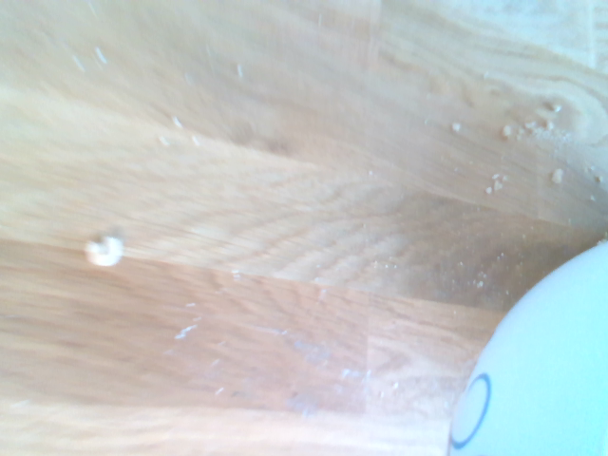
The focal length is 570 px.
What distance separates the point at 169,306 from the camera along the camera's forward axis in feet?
0.652

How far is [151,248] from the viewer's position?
198 mm

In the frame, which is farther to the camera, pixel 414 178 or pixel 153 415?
pixel 414 178

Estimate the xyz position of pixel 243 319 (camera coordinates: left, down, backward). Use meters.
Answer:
(0.023, 0.035, -0.210)

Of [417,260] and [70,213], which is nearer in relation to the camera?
[70,213]

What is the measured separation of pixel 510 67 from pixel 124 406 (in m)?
0.237

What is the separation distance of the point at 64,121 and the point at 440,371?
0.175m

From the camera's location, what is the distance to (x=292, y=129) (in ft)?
0.752

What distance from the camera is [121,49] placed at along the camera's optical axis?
0.659 feet

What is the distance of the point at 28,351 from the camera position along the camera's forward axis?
0.178m

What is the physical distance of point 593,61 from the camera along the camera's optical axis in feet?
1.065

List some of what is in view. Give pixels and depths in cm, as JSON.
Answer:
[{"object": "stray crumb", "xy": [104, 250], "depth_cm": 19.1}]

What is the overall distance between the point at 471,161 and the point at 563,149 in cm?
6.5

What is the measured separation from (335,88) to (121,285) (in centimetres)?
11.7

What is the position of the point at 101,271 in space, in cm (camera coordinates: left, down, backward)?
(6.7, 1.6, -19.0)

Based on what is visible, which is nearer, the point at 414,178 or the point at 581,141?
the point at 414,178

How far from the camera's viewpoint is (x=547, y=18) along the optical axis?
31.2 cm

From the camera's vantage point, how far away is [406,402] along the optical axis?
236mm
